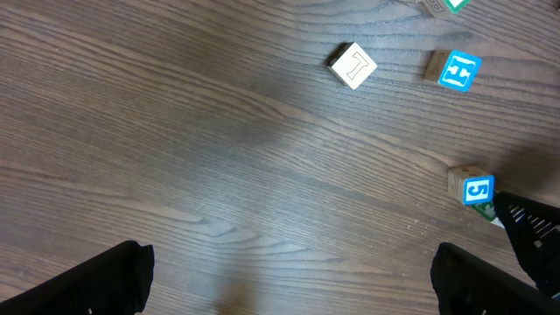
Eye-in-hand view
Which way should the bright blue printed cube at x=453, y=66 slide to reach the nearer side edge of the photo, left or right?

Right

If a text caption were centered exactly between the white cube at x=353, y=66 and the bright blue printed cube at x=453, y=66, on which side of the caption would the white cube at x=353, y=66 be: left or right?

Left

